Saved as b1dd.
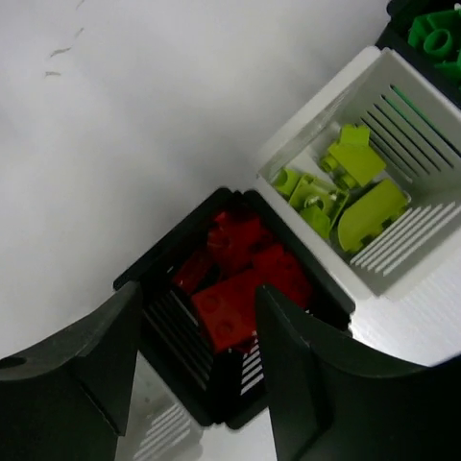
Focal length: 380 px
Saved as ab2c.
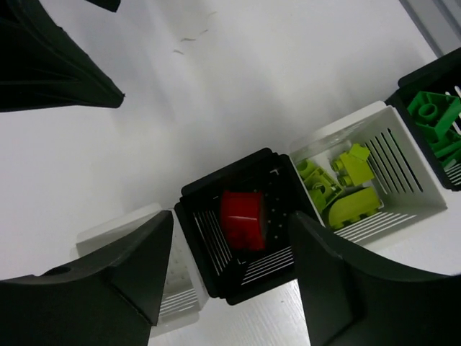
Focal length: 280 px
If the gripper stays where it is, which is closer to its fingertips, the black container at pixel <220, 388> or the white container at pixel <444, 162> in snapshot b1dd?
the black container
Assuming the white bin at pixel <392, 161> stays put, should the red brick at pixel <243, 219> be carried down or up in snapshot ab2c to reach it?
up
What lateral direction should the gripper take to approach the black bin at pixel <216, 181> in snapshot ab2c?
left
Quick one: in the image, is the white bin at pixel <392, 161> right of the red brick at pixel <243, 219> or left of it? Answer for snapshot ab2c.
right
